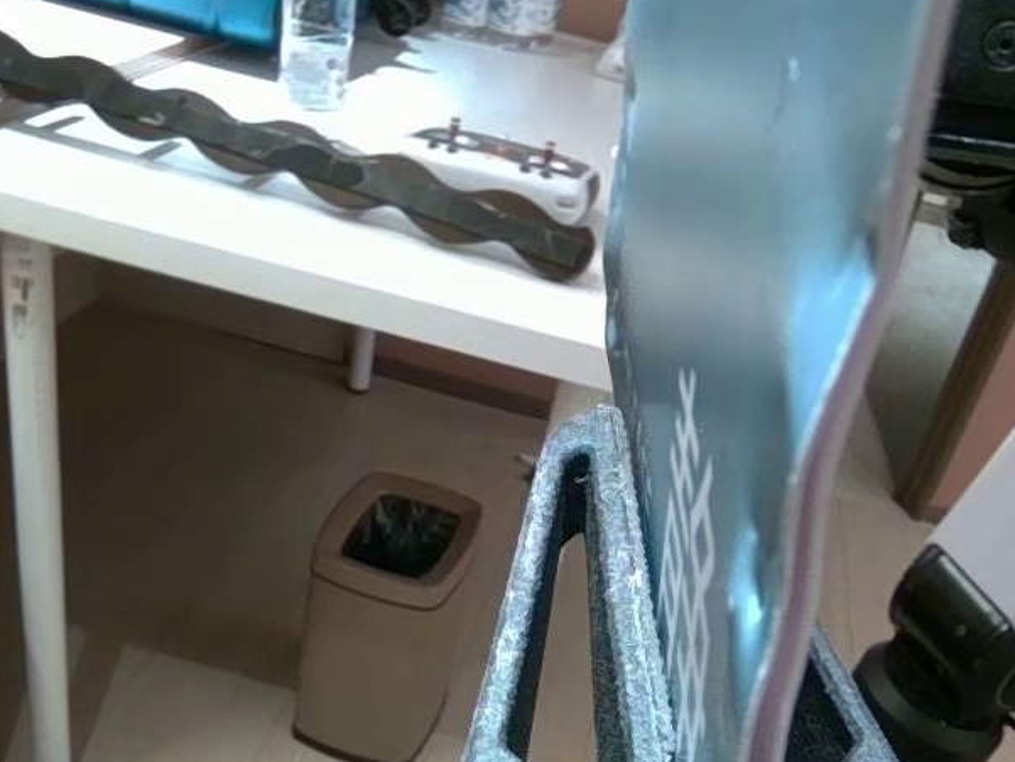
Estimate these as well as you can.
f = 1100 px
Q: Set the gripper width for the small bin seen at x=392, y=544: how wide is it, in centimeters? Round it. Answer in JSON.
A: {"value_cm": 17}
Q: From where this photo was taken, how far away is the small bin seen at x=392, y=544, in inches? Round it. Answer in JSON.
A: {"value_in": 52}
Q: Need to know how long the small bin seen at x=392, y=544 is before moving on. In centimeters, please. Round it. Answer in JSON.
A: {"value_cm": 35}
